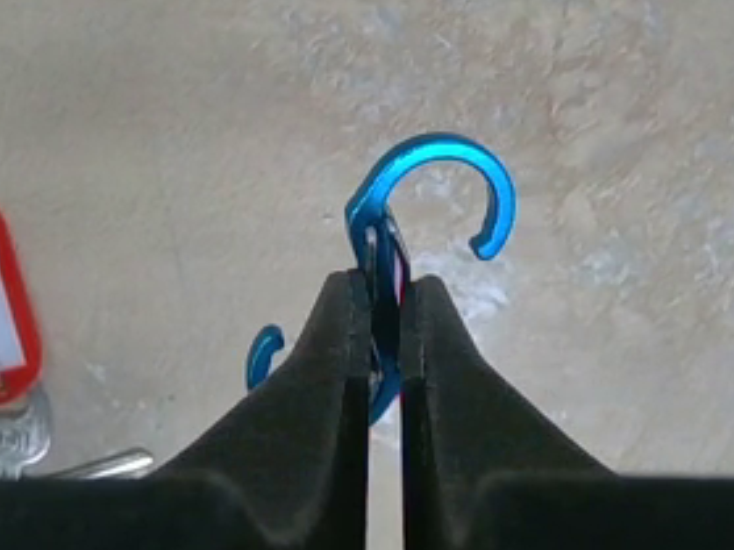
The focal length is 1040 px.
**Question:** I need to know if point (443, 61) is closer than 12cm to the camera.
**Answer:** No

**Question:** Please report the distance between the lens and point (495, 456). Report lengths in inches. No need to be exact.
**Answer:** 3in

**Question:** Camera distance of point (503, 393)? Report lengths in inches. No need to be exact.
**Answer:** 4in

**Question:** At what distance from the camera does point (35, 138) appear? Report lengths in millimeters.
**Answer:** 230mm

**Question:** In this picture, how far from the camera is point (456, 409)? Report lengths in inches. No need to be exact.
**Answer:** 4in

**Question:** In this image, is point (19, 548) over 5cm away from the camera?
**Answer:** No

